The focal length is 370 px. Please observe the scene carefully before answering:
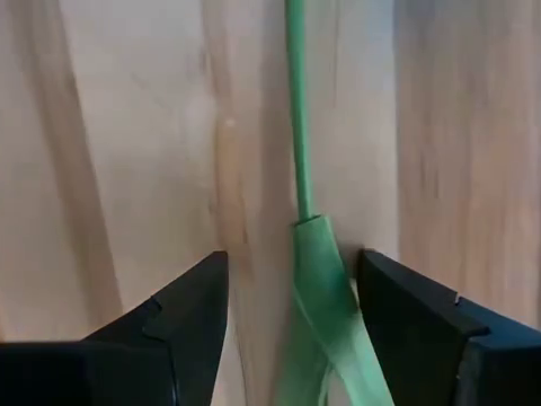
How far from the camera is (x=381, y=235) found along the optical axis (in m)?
0.108

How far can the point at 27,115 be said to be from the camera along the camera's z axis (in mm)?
104

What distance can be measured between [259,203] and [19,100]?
7.6 cm

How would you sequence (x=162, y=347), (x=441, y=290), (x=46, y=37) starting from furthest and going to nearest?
(x=46, y=37) → (x=441, y=290) → (x=162, y=347)

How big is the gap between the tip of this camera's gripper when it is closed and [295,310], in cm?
1.6

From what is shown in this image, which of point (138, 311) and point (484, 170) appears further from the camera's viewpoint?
point (484, 170)

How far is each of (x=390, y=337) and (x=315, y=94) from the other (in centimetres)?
6.5

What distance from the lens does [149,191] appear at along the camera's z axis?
0.108 meters

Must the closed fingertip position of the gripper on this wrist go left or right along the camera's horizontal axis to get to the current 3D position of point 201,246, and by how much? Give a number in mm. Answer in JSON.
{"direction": "left", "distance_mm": 30}

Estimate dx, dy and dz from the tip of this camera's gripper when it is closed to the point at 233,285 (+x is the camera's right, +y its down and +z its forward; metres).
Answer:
(-0.020, 0.007, 0.004)

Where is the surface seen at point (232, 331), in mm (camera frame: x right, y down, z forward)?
(-12, 41, 117)

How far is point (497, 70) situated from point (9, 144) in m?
0.139

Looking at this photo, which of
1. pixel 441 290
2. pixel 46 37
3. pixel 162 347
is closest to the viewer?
pixel 162 347

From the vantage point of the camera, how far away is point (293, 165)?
10.4 cm

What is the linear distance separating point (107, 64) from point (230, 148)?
4.1cm

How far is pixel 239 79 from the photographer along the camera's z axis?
0.100m

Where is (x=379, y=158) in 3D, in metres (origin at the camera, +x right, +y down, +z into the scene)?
(0.030, -0.013, 0.103)

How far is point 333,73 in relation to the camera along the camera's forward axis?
0.098 m

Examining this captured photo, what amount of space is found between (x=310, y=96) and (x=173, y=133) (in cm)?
4.0

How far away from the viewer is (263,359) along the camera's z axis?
0.390ft

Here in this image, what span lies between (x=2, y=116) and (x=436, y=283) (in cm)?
12.6

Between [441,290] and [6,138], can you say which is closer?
[441,290]

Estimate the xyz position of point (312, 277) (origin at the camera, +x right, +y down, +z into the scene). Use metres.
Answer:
(0.013, 0.022, 0.109)

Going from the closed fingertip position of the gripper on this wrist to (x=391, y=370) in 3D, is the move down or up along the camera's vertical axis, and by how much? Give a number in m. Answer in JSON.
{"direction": "down", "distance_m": 0.020}

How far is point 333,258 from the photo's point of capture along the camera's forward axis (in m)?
0.107

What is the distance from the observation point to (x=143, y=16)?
0.318ft

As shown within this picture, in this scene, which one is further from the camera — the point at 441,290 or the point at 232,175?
the point at 232,175
